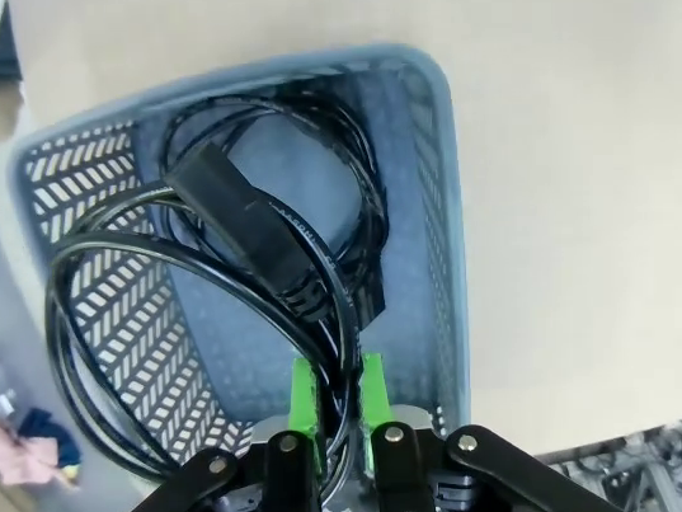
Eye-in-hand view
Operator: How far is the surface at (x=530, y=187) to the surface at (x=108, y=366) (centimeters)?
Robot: 30.7 cm
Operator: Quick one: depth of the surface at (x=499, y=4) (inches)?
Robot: 10.0 in
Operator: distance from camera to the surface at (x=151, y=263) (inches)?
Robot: 13.0 in
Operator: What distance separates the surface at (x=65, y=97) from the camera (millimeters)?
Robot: 305 mm
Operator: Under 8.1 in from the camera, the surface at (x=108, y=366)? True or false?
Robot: false
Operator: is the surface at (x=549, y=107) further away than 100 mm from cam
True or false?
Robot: true
